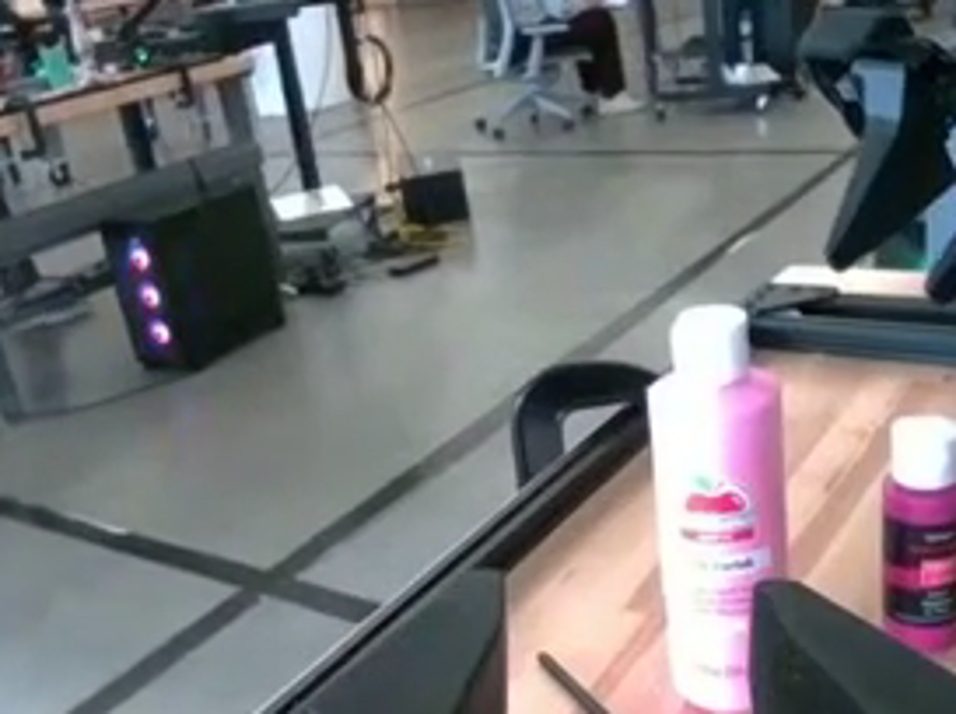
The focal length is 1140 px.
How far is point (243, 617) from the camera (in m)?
2.191
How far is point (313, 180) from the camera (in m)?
4.629
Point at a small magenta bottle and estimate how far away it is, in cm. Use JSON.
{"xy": [922, 505], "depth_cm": 45.2}
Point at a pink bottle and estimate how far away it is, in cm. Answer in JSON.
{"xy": [712, 404], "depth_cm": 41.0}
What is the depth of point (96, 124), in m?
3.805
